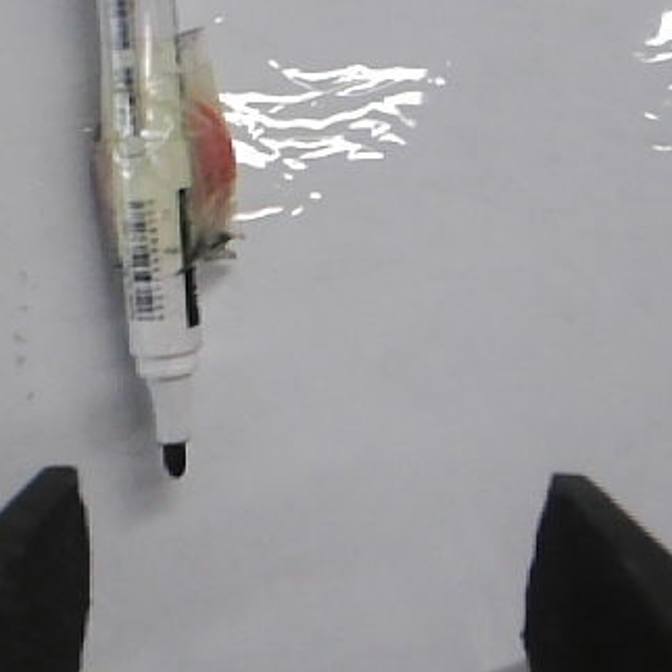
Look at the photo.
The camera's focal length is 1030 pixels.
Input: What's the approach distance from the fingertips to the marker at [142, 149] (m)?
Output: 0.099 meters
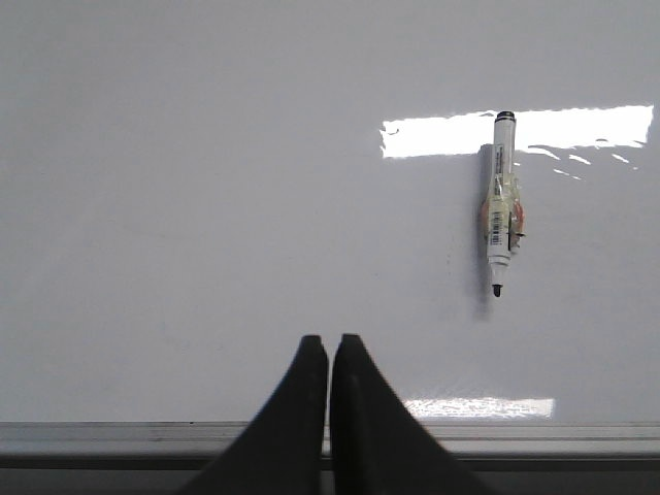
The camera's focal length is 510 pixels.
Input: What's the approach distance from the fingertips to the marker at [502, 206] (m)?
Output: 0.230 meters
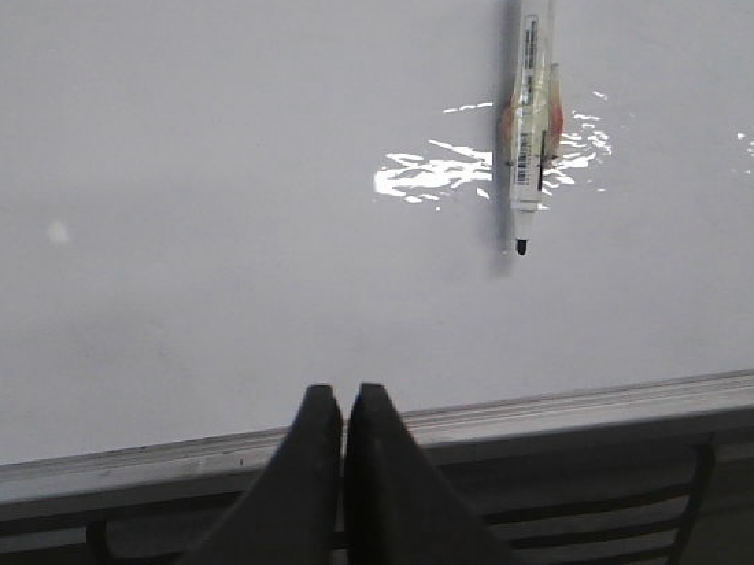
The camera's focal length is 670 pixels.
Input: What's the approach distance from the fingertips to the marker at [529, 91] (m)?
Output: 0.212 meters
